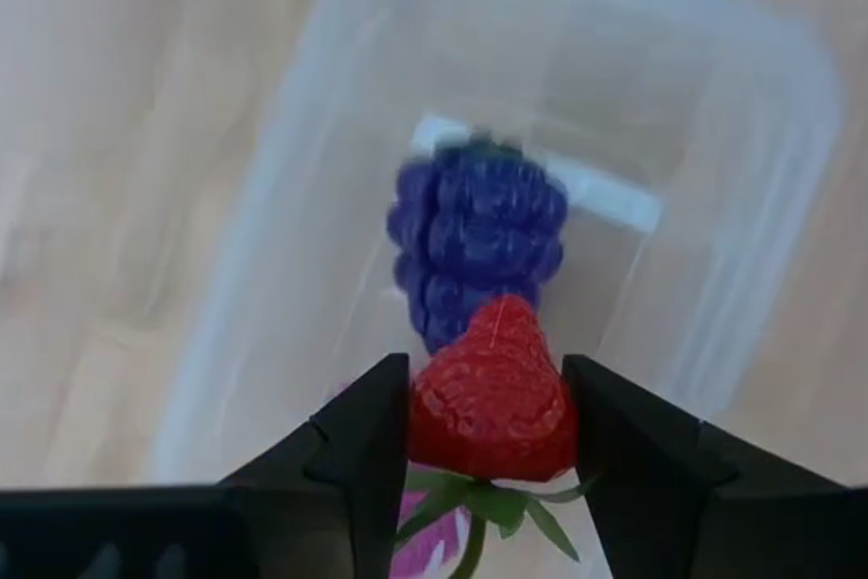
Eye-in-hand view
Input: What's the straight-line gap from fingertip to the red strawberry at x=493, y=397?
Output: Something like 2.0 cm.
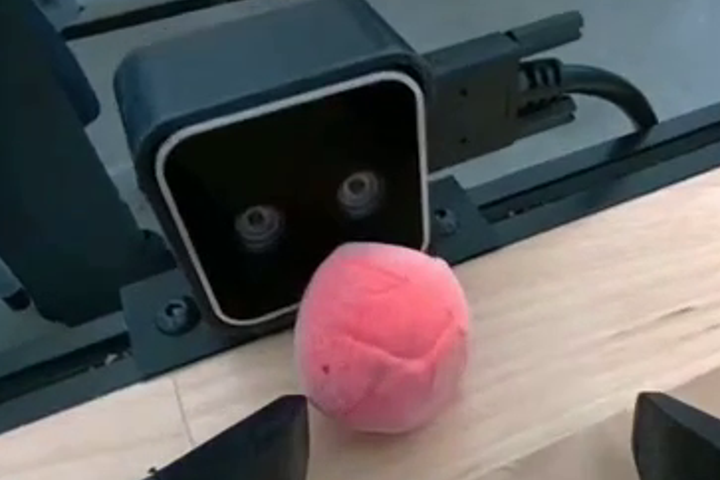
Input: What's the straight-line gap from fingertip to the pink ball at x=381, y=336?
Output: Something like 2.2 cm.
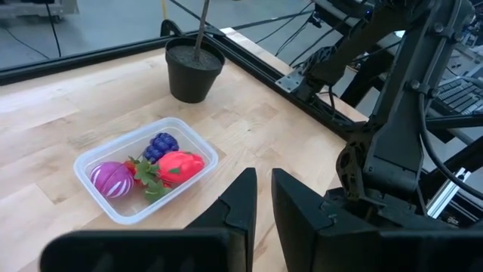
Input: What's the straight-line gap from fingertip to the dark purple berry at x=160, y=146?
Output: Something like 30.0 cm.
